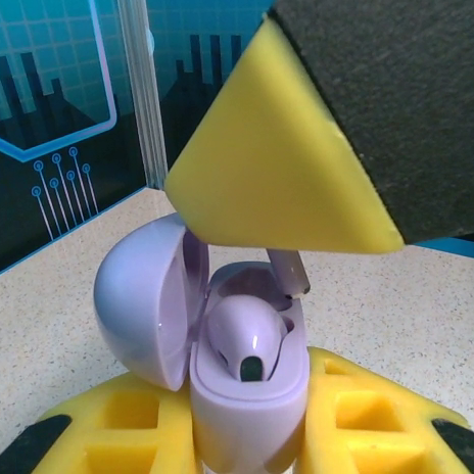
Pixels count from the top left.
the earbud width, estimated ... 1.3 centimetres
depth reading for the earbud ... 6.1 centimetres
